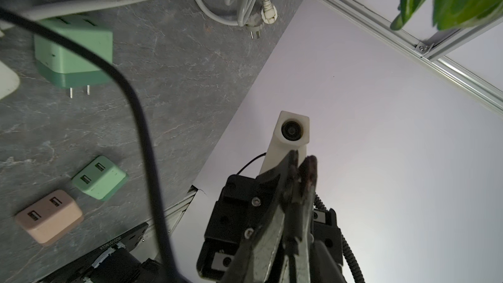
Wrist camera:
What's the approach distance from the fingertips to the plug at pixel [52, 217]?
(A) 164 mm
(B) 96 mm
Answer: B
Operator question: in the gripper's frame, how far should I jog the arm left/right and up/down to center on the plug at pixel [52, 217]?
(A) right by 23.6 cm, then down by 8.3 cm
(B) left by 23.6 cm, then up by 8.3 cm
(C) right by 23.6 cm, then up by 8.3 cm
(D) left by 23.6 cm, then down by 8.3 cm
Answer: D
